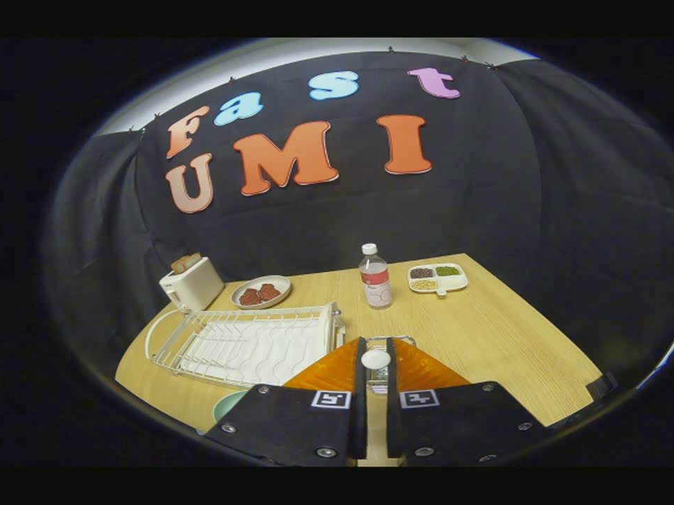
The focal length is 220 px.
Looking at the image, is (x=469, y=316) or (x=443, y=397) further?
(x=469, y=316)

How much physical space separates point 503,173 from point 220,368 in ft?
3.158

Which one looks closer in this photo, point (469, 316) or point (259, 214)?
point (469, 316)

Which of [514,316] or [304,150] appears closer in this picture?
[514,316]

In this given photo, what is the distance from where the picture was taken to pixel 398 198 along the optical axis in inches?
24.46

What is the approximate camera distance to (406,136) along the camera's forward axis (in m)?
0.553

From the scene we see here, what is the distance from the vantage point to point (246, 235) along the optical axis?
2.302 ft

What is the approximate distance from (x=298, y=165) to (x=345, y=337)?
1.657 ft

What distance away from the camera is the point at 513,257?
592 millimetres

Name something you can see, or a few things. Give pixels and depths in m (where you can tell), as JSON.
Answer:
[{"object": "white dish rack", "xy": [243, 344], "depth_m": 0.407}, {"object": "white toaster", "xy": [192, 282], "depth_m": 0.538}, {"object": "wooden table", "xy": [489, 337], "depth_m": 0.293}, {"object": "white spoon", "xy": [375, 359], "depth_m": 0.105}, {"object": "pale green plate", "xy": [227, 405]}, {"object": "white cap", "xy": [370, 249], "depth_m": 0.428}]

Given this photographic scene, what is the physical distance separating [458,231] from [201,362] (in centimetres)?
83.2

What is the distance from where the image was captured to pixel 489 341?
0.284 m

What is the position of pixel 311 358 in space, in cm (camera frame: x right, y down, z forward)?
(-5.0, 18.9, 34.7)

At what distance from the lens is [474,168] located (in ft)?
1.812

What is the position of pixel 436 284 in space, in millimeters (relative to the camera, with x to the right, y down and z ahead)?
(243, 78, 482)

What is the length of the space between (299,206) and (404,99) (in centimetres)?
48.1

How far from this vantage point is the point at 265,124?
0.568 meters

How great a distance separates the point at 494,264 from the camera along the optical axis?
2.054 feet
